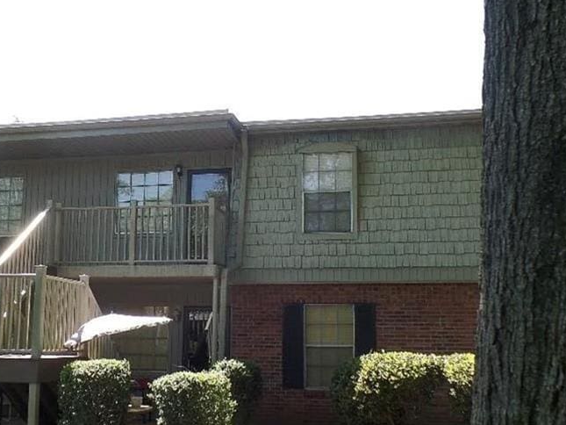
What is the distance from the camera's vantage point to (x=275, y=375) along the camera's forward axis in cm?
1263

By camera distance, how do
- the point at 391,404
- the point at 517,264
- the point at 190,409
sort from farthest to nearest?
the point at 391,404
the point at 190,409
the point at 517,264

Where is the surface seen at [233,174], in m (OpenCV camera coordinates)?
(-0.88, -0.68, 13.15)

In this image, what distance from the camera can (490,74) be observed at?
256 cm

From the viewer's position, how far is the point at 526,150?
2.34 meters

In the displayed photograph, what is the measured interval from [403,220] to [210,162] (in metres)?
3.67

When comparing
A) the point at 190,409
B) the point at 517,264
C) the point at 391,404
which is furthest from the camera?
the point at 391,404

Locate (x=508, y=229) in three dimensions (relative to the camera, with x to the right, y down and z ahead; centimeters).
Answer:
(69, 5, 234)

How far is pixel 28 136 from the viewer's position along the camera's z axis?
12900mm

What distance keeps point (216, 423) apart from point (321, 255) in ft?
15.6

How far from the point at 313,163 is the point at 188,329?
4030 millimetres

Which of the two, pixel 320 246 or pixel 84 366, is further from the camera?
pixel 320 246

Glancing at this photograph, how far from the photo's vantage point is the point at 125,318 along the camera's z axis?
32.4ft

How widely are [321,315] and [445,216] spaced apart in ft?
8.79

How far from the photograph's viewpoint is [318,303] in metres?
12.9

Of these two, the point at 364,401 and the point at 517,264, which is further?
the point at 364,401

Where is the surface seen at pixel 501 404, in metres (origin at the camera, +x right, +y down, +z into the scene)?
(0.65, 0.57, 2.26)

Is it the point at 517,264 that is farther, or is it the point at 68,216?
the point at 68,216

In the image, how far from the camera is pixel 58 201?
13867 mm

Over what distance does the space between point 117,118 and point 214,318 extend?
3758mm

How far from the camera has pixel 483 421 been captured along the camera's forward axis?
2330 mm

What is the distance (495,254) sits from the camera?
2.39 meters

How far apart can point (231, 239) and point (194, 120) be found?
2148 mm
